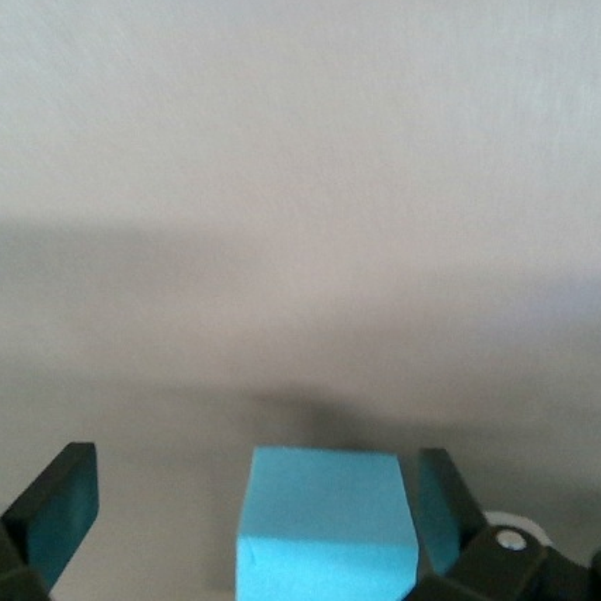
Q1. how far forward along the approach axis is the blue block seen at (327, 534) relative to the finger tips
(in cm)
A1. 1.5

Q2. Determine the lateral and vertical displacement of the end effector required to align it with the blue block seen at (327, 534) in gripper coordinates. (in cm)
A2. right 2.2, down 2.8

